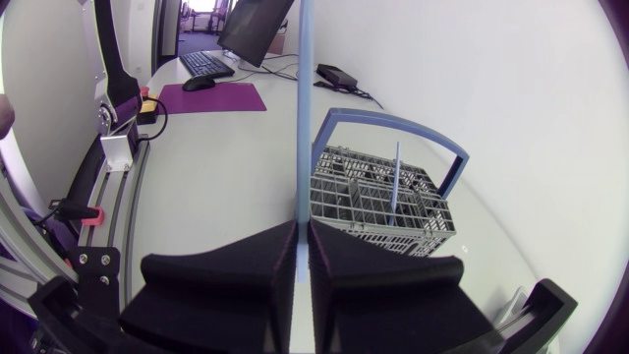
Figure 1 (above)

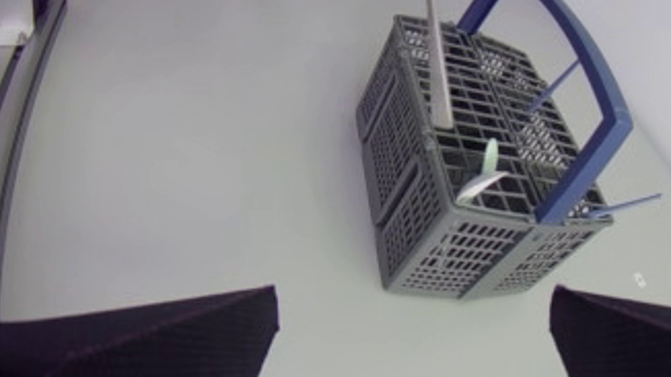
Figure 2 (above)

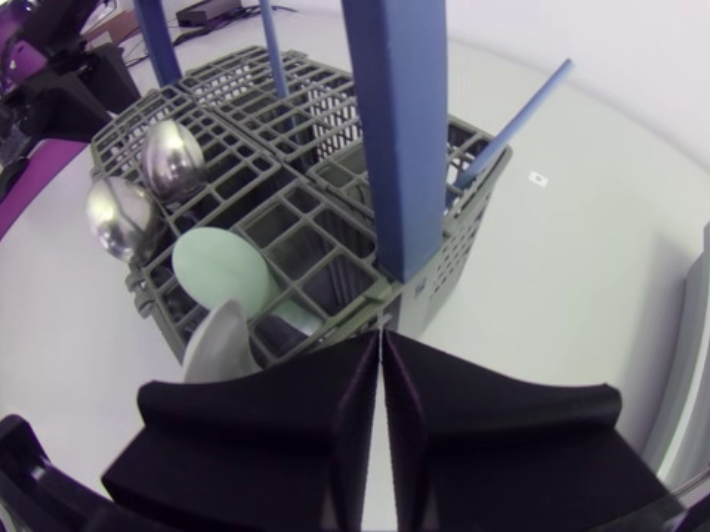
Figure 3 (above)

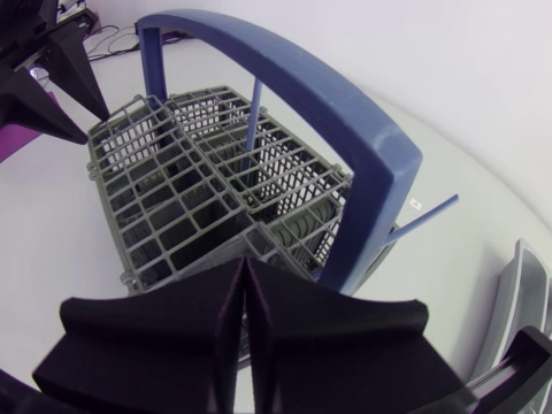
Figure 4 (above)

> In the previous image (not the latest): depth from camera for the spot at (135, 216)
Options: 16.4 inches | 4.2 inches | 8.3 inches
4.2 inches
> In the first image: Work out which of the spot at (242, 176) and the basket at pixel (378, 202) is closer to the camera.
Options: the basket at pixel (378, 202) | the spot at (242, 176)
the basket at pixel (378, 202)
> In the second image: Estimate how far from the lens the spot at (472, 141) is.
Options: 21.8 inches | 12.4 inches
12.4 inches
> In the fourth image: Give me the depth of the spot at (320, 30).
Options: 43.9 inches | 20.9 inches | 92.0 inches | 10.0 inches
20.9 inches
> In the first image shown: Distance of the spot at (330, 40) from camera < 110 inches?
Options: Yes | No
Yes
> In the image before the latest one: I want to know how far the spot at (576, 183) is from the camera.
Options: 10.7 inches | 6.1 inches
10.7 inches
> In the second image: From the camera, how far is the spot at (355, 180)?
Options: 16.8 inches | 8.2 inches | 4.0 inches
16.8 inches
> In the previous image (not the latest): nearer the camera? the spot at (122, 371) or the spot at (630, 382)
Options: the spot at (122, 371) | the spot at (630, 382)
the spot at (630, 382)
